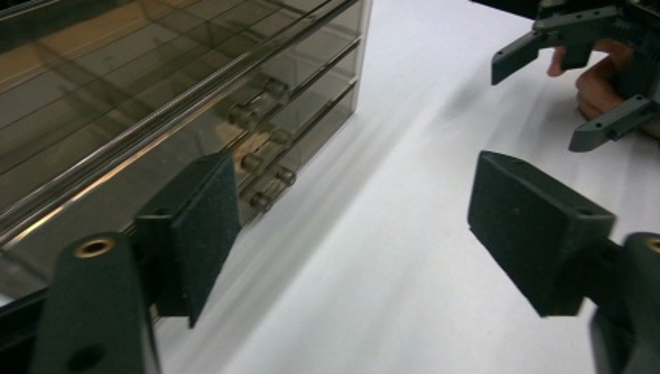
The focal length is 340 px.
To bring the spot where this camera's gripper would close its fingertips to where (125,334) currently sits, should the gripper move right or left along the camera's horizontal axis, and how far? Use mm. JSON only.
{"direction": "left", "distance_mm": 40}

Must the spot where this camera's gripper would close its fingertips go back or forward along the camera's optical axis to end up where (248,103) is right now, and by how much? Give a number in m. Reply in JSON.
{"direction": "forward", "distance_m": 0.050}

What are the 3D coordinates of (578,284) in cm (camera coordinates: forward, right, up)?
(7.4, 5.5, -2.1)

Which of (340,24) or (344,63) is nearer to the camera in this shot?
(340,24)

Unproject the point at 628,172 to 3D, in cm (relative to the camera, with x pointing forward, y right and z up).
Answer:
(27.3, 24.2, 1.2)

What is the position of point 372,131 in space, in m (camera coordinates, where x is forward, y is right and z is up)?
(0.285, 0.036, 0.047)

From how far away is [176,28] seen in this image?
0.750 ft

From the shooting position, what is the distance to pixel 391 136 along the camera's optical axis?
284 millimetres

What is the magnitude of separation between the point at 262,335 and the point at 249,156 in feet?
0.321

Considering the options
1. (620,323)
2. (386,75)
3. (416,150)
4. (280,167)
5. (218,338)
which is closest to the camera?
(620,323)

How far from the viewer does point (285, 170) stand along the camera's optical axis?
22.7 centimetres

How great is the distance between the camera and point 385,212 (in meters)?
0.236

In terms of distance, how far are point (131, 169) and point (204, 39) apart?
0.453ft

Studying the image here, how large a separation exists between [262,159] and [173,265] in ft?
0.427

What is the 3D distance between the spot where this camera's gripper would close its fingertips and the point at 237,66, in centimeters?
8.7

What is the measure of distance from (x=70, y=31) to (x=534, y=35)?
30.6 centimetres

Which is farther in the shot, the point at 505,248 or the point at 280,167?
the point at 280,167

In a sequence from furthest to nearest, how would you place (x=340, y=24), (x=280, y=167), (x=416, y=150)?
(x=416, y=150), (x=280, y=167), (x=340, y=24)

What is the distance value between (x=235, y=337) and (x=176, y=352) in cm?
3.0

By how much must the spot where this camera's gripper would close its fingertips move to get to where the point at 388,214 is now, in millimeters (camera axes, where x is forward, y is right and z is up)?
(124, 31, -17)

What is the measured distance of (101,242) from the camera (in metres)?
0.069

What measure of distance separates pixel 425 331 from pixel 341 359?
50 mm

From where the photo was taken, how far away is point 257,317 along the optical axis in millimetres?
188

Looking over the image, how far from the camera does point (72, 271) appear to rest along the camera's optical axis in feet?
0.202

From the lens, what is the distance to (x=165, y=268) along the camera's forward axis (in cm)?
7.3

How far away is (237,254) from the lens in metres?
0.210
